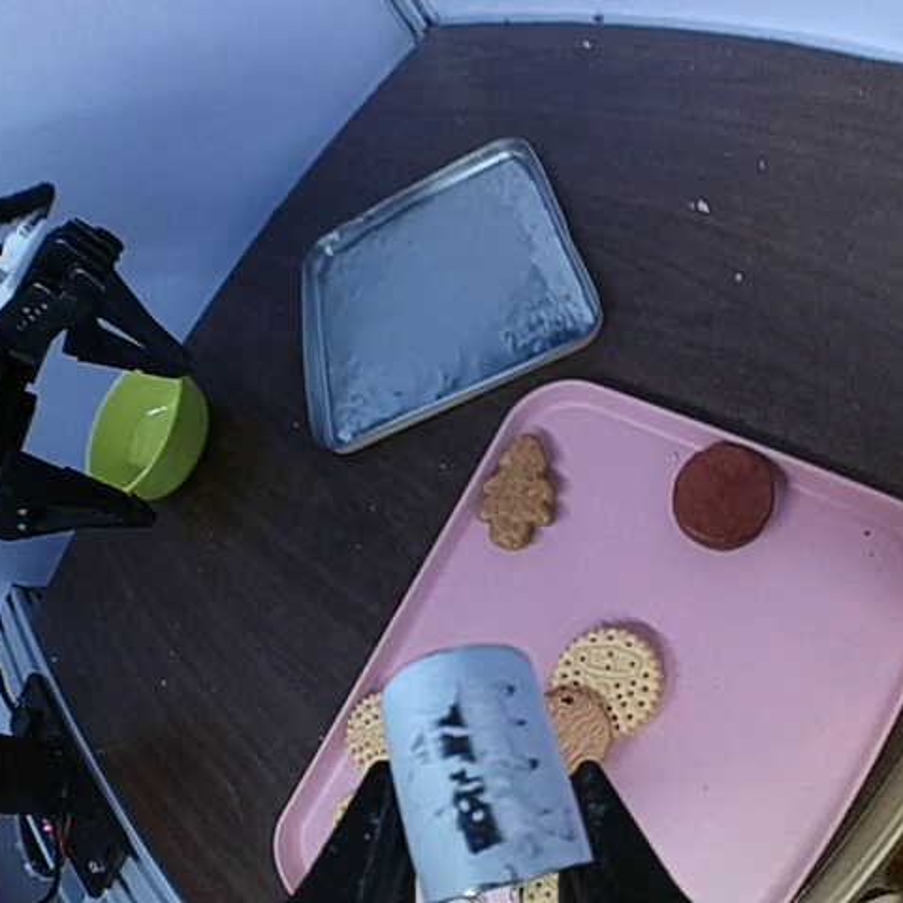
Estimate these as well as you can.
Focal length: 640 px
Would lining up on the dark red cookie at 727,493 mean heading right?
[A] No
[B] Yes
B
how far in front of the tool tip is the dark red cookie at 727,493, along the approach
[A] 11.2 cm
[B] 16.0 cm
B
